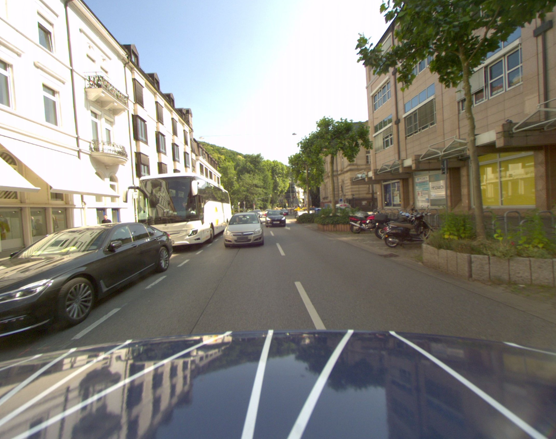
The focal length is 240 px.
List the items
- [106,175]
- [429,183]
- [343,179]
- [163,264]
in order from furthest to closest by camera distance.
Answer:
[343,179]
[429,183]
[106,175]
[163,264]

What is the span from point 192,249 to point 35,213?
7.71m

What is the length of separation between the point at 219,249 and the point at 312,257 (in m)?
4.50

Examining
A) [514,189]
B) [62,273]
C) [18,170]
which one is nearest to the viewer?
[62,273]

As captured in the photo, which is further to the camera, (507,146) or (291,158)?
(291,158)

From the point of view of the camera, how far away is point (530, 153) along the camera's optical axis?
11.2 meters

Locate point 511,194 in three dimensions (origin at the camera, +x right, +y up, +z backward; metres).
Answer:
(12.82, 1.39, -13.34)

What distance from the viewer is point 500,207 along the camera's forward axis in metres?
13.4

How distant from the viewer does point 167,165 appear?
85.3 ft

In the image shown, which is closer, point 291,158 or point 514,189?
point 514,189

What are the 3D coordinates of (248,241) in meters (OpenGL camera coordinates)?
(-1.21, -0.90, -9.51)

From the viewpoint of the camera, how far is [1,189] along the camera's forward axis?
721 cm

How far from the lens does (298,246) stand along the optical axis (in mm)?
10322

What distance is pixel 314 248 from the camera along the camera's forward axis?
32.6 feet

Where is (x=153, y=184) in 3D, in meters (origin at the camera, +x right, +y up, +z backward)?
(-5.19, 1.45, -9.63)

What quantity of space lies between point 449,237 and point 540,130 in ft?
26.8

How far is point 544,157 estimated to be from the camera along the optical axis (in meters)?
11.0

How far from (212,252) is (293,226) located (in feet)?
38.6

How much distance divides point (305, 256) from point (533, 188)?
509 inches

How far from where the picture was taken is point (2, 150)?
9.40m

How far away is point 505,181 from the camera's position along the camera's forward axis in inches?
535

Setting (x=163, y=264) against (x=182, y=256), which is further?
(x=182, y=256)

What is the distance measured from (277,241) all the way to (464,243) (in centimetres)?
798
